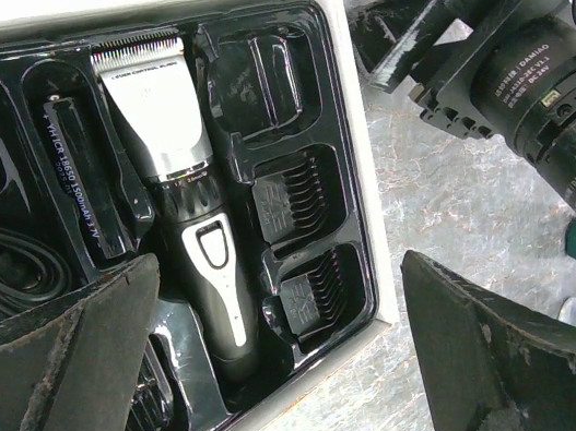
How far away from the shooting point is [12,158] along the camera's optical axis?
0.16m

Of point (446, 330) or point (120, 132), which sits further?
point (120, 132)

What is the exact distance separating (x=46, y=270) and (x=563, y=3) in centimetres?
26.5

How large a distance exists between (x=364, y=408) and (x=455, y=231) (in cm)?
18.3

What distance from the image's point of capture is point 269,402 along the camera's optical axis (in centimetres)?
22.9

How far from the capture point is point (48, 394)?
0.08 meters

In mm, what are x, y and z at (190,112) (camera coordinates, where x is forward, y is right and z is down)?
(192, -44, -46)

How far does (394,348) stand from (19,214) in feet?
1.03

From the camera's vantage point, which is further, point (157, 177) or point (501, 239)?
point (501, 239)

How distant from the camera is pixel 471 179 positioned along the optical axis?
41.7 centimetres

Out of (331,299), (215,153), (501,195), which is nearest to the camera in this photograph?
(215,153)

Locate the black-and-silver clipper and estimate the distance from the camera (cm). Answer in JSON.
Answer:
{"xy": [186, 210], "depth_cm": 19.2}

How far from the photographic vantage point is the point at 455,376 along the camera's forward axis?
0.341 ft

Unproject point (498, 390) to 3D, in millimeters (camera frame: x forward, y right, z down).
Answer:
(83, 41, 34)

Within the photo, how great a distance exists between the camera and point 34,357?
7.6cm

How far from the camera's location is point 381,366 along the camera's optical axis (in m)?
0.38

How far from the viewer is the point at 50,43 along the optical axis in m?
0.15
